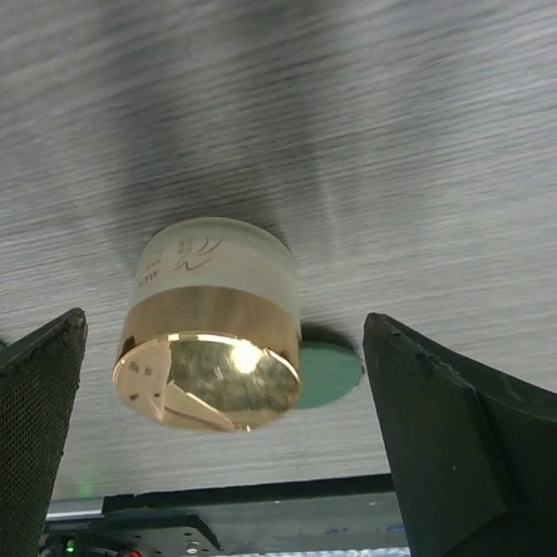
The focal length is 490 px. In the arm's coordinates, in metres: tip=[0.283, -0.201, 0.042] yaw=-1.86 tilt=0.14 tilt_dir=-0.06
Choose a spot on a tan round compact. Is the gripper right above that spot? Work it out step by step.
Tan round compact: pixel (207, 359)
Spot straight below the gripper: (229, 318)
Error right in the image ≈ -0.005 m
Error up in the image ≈ 0.004 m
Image right, in the arm's axes = (cos(yaw), sin(yaw)) = (cos(-1.86), sin(-1.86)) = (-0.285, -0.958)
Image up, in the arm's axes = (-sin(yaw), cos(yaw)) = (0.958, -0.285)
Move = error right × image right + error up × image up = -0.005 × (-0.285, -0.958) + 0.004 × (0.958, -0.285) = (0.005, 0.004) m
New position = tip + move = (0.283, -0.201) + (0.005, 0.004) = (0.288, -0.197) m
Distance to move = √(0.005² + 0.004²) = 0.006 m
Lined up (within 0.02 m)? 0.006 < 0.02, so yes
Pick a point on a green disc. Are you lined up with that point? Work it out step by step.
Green disc: pixel (330, 365)
Spot straight below the gripper: (229, 318)
Error right in the image ≈ 0.040 m
Error up in the image ≈ -0.051 m
Image right, in the arm's axes = (cos(yaw), sin(yaw)) = (cos(-1.86), sin(-1.86)) = (-0.285, -0.958)
Image up, in the arm's axes = (-sin(yaw), cos(yaw)) = (0.958, -0.285)
Move = error right × image right + error up × image up = 0.040 × (-0.285, -0.958) + (-0.051) × (0.958, -0.285) = (-0.060, -0.024) m
New position = tip + move = (0.283, -0.201) + (-0.060, -0.024) = (0.223, -0.225) m
Distance to move = √((-0.060)² + (-0.024)²) = 0.065 m
Lined up (within 0.02 m)? 0.065 ≥ 0.02, so no
